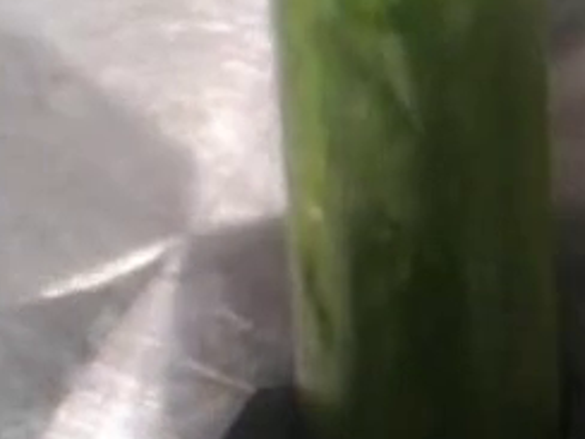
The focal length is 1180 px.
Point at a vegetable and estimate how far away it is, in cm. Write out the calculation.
Position in the image: (408, 53)
Edges: (297, 376), (556, 367)
Apparent size = √((556 - 297)² + (376 - 367)²) = 259 px
Actual size ≈ 2.2 cm
Distance = focal length × actual size / apparent size = 1180 × 2.2 / 259 = 10.0 cm
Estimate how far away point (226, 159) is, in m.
0.12
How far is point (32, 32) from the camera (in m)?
0.12
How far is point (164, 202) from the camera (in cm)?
12.0
